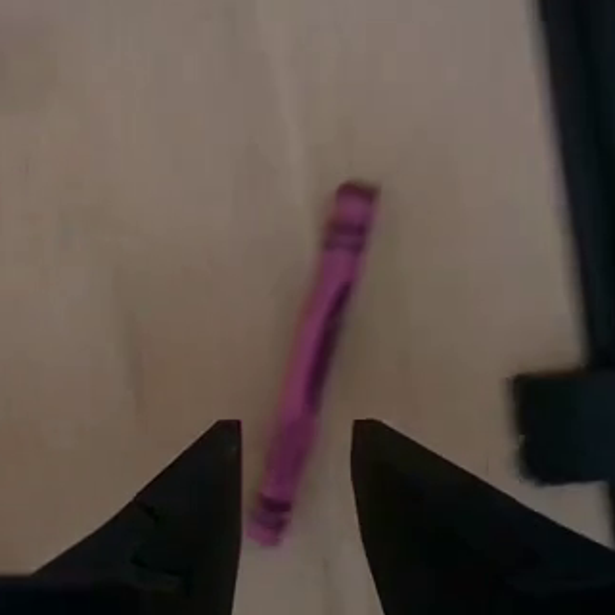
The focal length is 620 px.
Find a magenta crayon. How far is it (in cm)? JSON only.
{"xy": [311, 355], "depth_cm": 13.9}
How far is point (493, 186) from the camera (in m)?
0.145
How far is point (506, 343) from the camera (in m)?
0.148
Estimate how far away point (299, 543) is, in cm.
14.6
